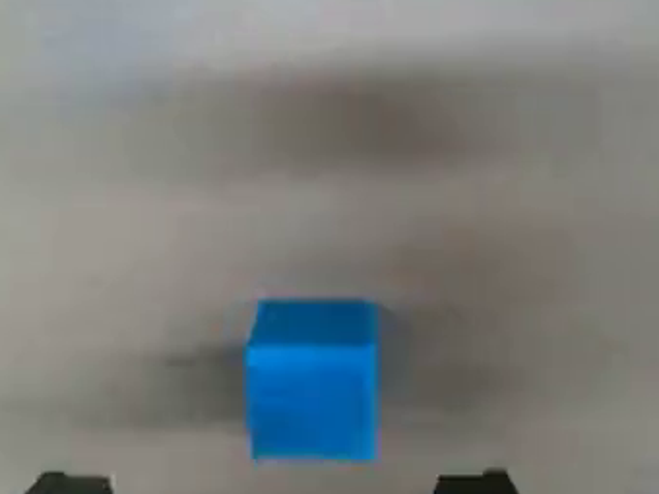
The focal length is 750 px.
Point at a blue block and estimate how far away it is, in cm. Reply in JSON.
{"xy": [313, 380], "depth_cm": 20.1}
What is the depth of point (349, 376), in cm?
20.1
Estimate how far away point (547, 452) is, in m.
0.24
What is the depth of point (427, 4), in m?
0.20
